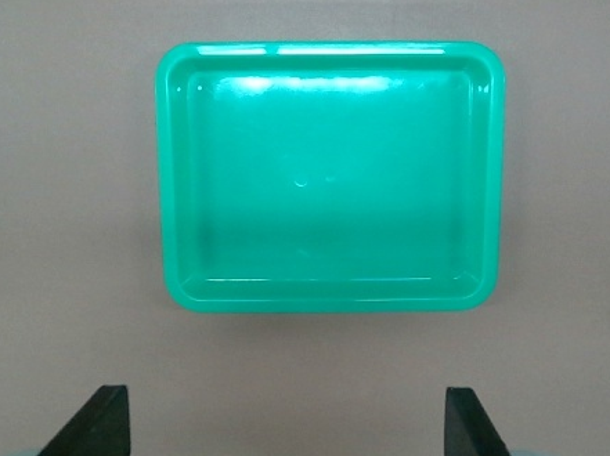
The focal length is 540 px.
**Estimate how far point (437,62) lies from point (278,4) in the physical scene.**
Looks like 16.6 centimetres.

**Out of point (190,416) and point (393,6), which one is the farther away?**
Point (190,416) lies farther out.

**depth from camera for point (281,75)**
Roughly 52.7 centimetres.

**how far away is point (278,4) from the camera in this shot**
About 51.4 centimetres.

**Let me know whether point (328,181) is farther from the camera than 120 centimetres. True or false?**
False

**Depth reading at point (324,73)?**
Depth: 52.5 centimetres.

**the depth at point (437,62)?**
Estimated at 50.9 centimetres.

